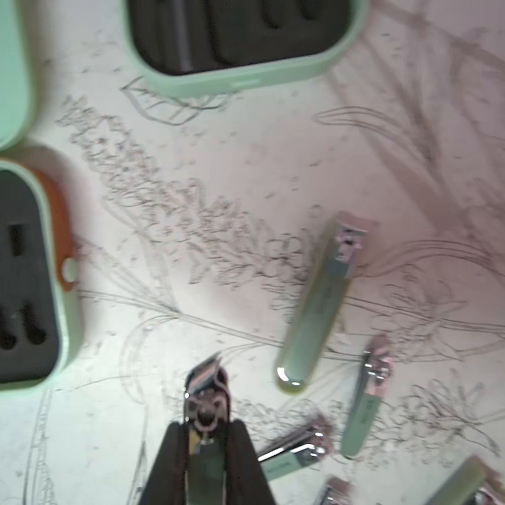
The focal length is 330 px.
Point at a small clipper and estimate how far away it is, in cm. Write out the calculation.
Position in the image: (329, 279)
Endpoints: (302, 295), (338, 309)
Size in the image = √((338 − 302)² + (309 − 295)²) = 39 px
Real size ≈ 1.8 cm
Distance from the camera = focal length × real size ÷ size in the image = 330 × 1.8 ÷ 39 = 15.2 cm
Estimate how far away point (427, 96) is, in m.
0.16
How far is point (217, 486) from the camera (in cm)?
8.8
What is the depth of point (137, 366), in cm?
18.0
